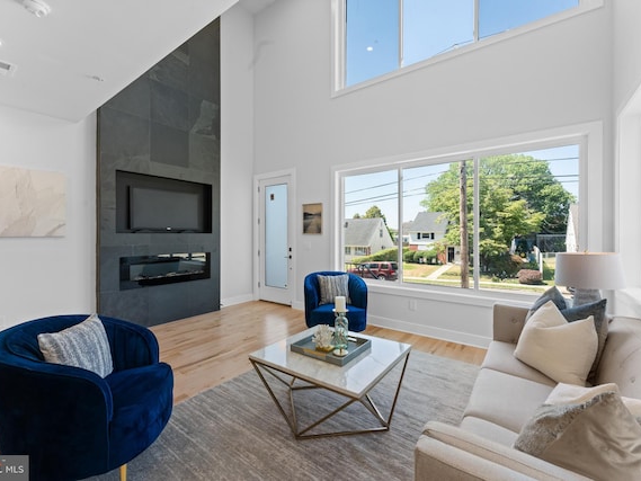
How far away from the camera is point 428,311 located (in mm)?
3932

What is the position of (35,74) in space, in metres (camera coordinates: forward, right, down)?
(2.46, -2.32, -1.35)

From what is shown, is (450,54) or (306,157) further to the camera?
(306,157)

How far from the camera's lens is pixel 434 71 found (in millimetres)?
3910

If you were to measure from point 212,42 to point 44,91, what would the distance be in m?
3.00

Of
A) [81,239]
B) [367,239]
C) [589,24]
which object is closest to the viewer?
[589,24]

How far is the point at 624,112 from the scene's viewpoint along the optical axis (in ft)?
8.67

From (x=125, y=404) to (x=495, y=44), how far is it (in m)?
4.63

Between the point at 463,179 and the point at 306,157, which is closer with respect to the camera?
the point at 463,179

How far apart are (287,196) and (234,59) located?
8.63ft

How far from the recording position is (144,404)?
1522 millimetres

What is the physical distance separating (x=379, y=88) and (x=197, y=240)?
346cm

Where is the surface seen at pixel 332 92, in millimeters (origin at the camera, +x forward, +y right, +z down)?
(4730, 181, -2239)

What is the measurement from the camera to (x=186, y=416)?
6.95ft

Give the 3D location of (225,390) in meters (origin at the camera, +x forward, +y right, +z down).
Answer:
(2.48, -0.76, 1.20)

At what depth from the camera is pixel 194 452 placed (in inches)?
69.8

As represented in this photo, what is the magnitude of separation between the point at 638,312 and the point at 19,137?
5.65 metres

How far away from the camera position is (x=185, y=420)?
2.07 metres

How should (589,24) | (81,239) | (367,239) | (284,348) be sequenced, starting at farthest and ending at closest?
(367,239)
(81,239)
(589,24)
(284,348)

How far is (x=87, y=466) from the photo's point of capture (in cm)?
132

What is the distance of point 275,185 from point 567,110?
13.4ft

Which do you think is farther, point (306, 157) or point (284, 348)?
point (306, 157)

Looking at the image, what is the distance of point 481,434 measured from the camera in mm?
1349
